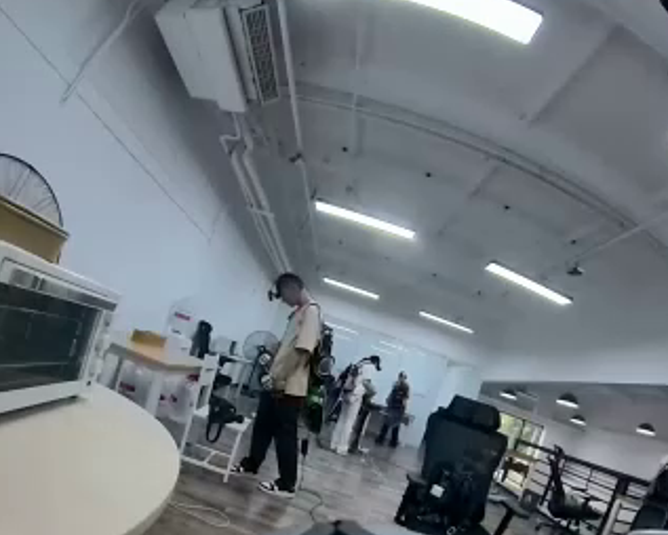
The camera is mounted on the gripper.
Q1. I'd like to know how much farther point <607, 304> is than the person located at <281, 384> from where the camera is.
A1. 2.03 meters

Q2. Of point <123, 146> and point <266, 152>, which has the smaller depth?
A2. point <123, 146>

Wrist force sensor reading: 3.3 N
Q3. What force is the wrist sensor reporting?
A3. The wrist sensor is reporting a force of 3.3 N.

Q4. From this vantage point, how far off is point <256, 316>?
A4. 5.94 meters

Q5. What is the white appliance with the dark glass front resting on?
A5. It is resting on a round, pale tabletop.

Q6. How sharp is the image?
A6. Somewhat soft and blurry.

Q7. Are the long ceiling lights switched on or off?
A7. The long ceiling lights are switched on.

